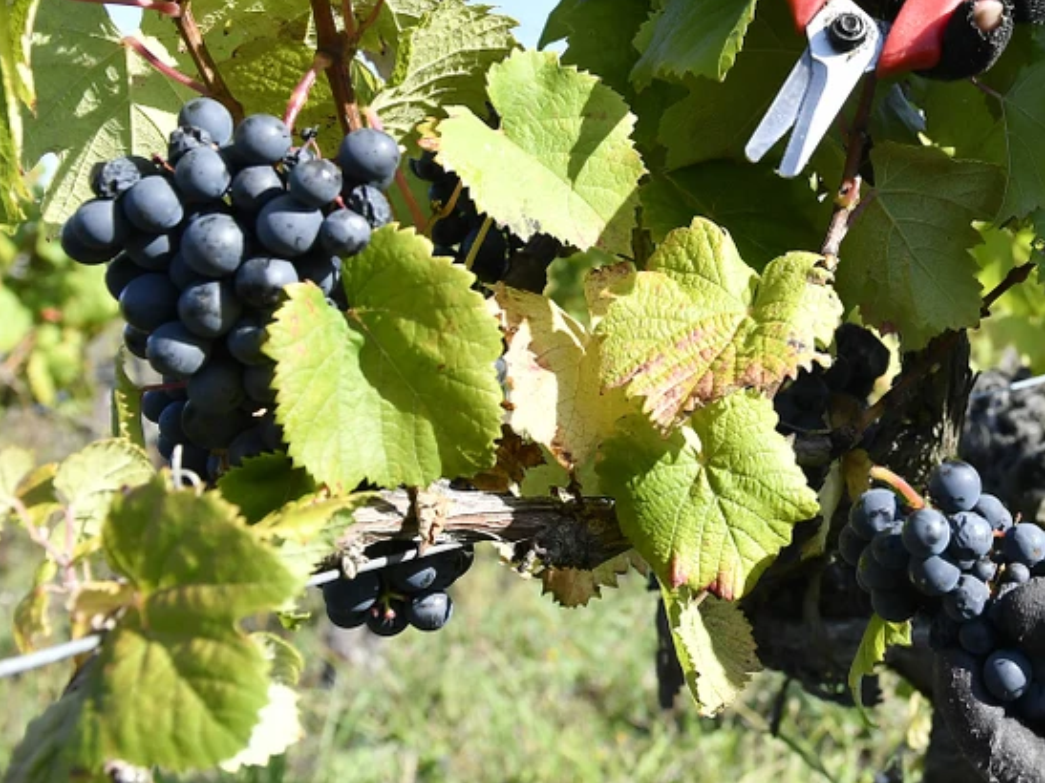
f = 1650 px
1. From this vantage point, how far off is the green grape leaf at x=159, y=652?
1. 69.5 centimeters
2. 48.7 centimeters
2.
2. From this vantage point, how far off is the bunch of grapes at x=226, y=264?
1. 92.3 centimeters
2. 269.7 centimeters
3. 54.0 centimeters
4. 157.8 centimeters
3.
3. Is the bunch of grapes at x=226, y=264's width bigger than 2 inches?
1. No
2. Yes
2.
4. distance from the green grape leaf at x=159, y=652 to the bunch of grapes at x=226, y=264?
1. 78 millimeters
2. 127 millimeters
2.
